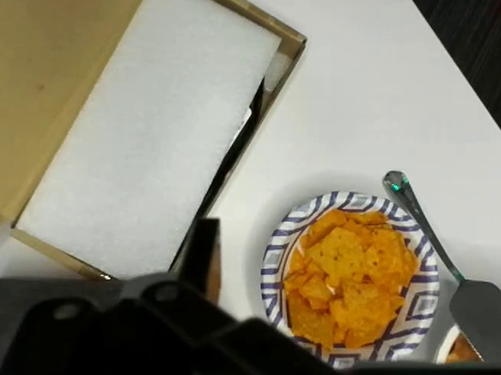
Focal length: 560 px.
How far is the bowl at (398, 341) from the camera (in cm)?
45.2
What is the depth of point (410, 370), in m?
0.096
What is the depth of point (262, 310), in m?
0.469
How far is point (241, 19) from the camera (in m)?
0.458
